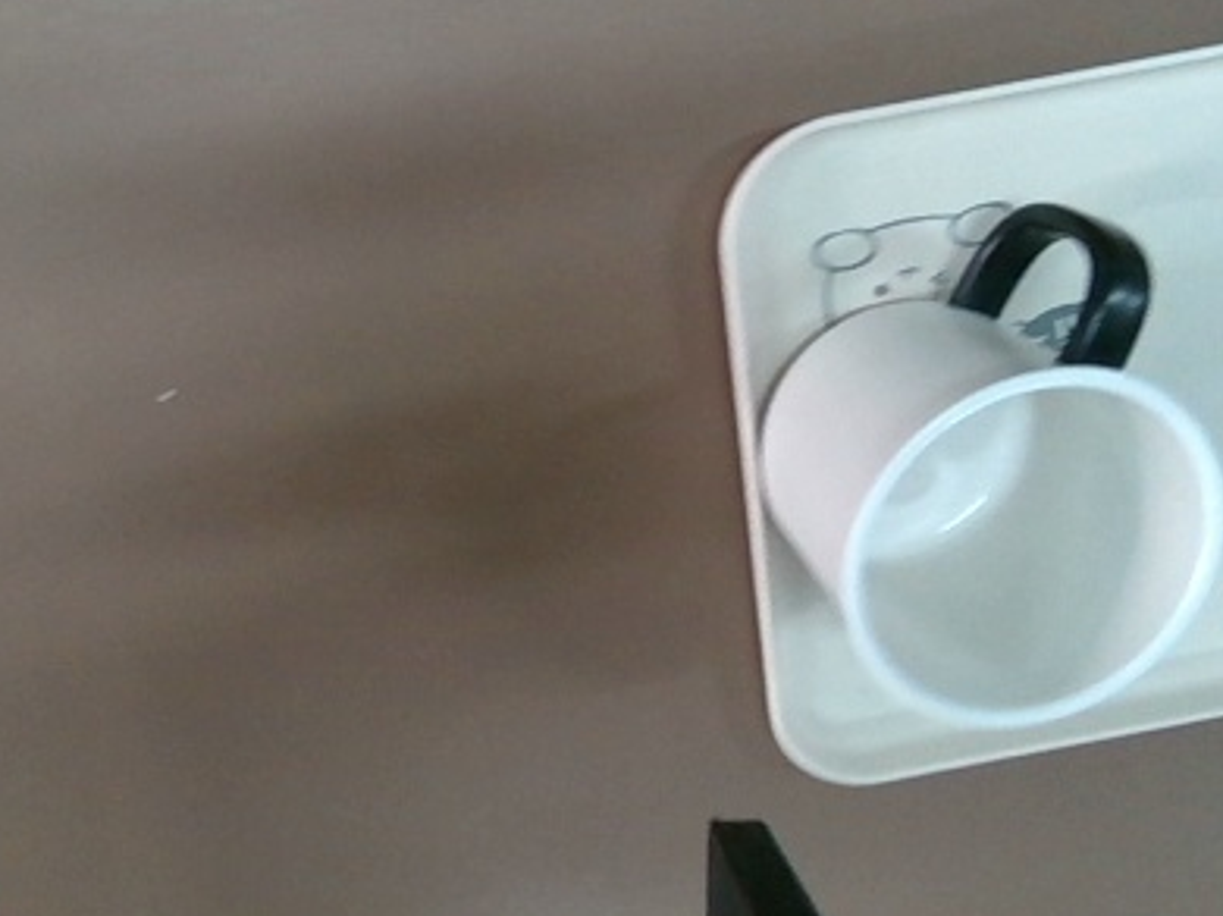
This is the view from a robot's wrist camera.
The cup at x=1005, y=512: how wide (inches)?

3.5 in

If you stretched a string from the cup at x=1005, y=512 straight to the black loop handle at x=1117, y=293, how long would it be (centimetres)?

11.0 cm

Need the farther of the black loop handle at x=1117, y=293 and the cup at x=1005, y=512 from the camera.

the cup

